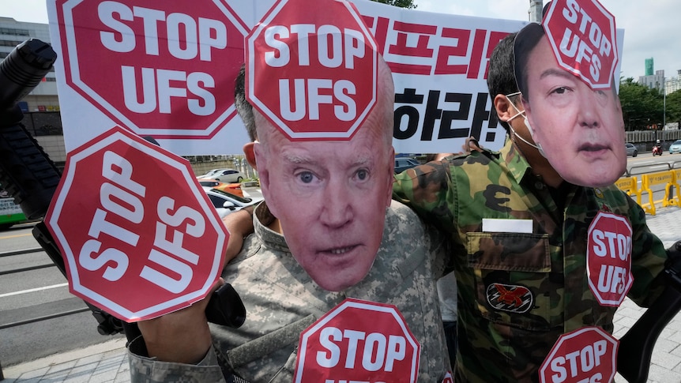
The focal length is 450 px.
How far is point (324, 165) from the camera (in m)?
0.644
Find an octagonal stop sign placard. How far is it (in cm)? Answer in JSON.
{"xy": [135, 228], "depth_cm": 58.5}
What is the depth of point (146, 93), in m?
1.068
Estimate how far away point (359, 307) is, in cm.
73.3
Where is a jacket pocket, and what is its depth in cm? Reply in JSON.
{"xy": [514, 279], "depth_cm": 96.0}
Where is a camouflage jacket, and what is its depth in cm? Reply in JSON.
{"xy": [306, 303], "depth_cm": 74.6}
